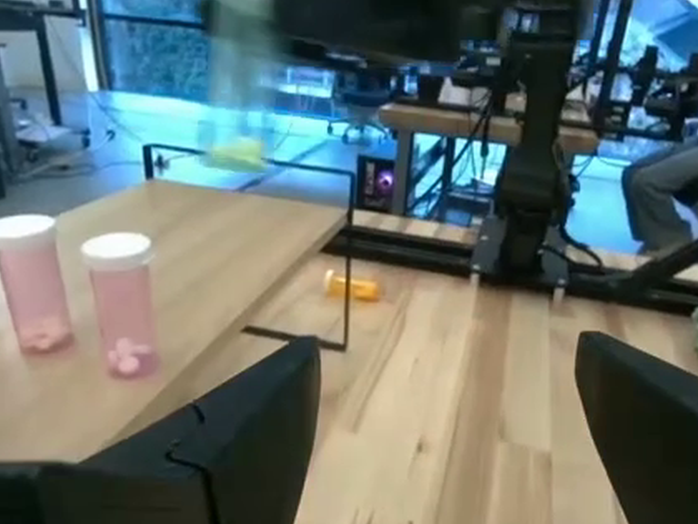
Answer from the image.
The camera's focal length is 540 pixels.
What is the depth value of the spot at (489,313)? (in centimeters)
61.7 cm
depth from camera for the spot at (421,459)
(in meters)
0.406 m
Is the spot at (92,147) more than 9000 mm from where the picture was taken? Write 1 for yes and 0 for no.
0
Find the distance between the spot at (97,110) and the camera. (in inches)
170.9 in
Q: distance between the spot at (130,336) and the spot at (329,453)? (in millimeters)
212 mm
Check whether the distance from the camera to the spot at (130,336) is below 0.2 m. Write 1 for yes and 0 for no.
0
